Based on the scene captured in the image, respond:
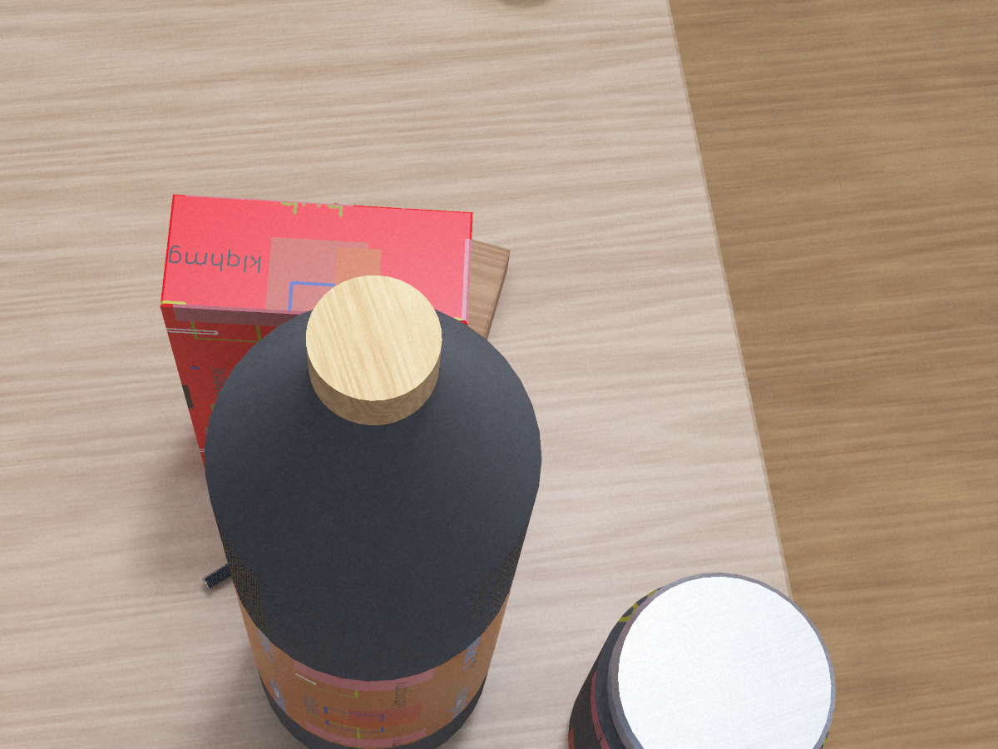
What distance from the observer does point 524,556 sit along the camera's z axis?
70.5 cm

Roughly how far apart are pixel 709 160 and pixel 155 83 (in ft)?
2.735

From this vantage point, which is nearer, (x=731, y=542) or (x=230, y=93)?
(x=731, y=542)

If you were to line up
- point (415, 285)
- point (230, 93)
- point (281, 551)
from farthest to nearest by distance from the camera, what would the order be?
point (230, 93), point (415, 285), point (281, 551)

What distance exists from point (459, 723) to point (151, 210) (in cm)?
25.0

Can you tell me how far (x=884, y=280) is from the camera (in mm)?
1505

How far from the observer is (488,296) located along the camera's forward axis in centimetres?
71.9

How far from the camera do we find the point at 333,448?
420 mm

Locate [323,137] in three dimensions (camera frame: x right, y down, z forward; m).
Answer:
(-0.075, -0.100, 0.767)

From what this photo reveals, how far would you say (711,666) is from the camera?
57.7cm

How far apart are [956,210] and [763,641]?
3.361ft

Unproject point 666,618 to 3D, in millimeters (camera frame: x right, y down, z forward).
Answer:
(54, 79, 581)

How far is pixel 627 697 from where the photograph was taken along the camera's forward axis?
0.571 m

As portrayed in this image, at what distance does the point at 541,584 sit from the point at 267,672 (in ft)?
0.472

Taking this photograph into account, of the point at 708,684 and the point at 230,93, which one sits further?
the point at 230,93

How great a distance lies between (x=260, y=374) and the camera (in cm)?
45.1

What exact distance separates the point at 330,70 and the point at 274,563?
373mm

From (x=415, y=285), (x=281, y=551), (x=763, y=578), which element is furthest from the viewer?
(x=763, y=578)

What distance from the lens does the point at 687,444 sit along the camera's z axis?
0.726 meters

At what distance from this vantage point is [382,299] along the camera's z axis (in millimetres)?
402

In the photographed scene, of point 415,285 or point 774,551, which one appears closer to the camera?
point 415,285

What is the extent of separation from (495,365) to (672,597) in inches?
5.87

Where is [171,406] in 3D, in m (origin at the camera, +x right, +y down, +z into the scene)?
(-0.130, 0.013, 0.718)
